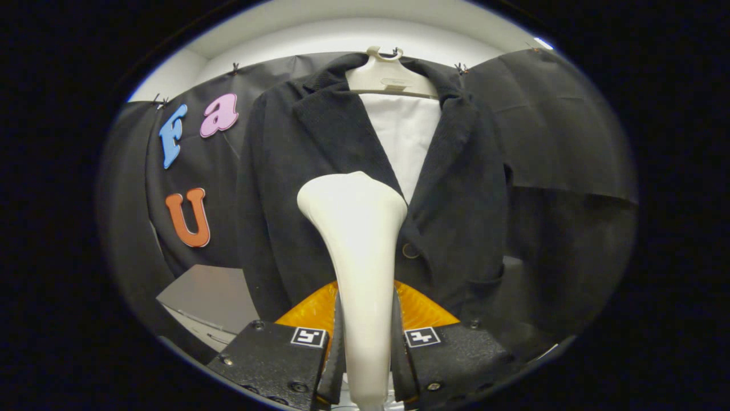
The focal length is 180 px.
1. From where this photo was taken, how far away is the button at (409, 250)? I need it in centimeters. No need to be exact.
Approximately 19 cm.
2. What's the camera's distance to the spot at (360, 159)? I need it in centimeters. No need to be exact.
Approximately 18 cm.
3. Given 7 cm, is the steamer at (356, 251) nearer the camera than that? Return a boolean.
False
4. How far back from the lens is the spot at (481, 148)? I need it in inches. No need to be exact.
Approximately 8 in.
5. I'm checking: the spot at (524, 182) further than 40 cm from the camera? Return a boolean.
True
